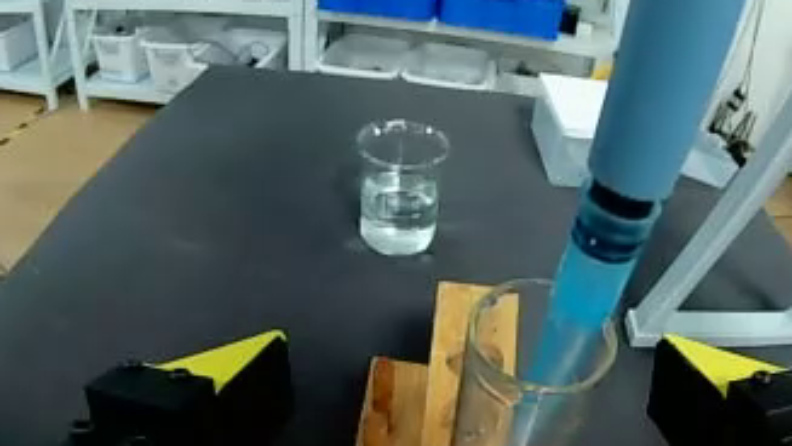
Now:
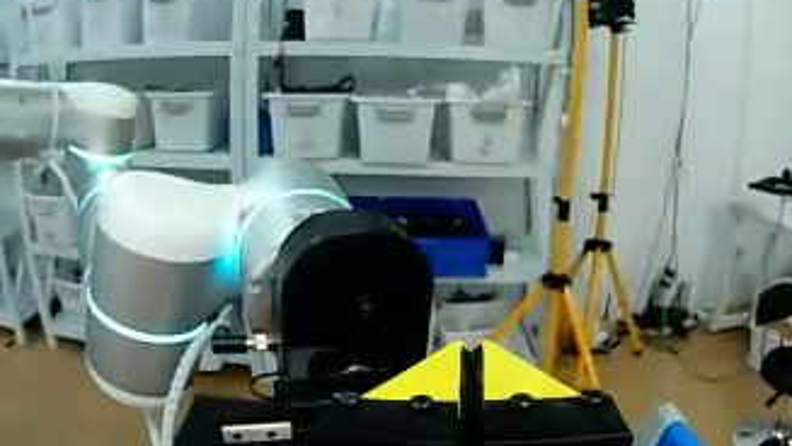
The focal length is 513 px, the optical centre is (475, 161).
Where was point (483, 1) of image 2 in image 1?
out of view
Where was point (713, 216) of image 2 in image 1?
[790, 54]
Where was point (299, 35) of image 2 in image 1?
out of view
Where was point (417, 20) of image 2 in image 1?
out of view
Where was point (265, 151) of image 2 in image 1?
out of view
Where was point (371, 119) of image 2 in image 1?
out of view
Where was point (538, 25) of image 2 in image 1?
out of view
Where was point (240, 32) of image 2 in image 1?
out of view
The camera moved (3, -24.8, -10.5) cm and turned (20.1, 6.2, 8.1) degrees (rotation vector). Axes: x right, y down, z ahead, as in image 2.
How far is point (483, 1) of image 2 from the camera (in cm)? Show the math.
Match in image 1: out of view, so can't triangulate
Depth by eye ≈ 180.8 cm
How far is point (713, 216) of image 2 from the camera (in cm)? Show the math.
Match in image 1: (790, 54)
Lens distortion: too large to triangulate
Depth by eye ≈ 265.8 cm
